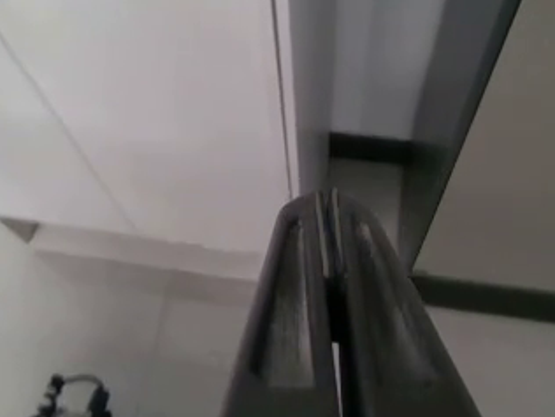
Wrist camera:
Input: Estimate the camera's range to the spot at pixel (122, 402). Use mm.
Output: 1025 mm
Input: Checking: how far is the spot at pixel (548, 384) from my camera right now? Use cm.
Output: 97.9 cm
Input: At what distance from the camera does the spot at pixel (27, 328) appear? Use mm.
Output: 1091 mm
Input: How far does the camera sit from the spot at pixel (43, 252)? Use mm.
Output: 1142 mm
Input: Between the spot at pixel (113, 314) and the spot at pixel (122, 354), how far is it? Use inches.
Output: 3.1 in
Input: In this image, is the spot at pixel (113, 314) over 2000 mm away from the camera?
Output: no
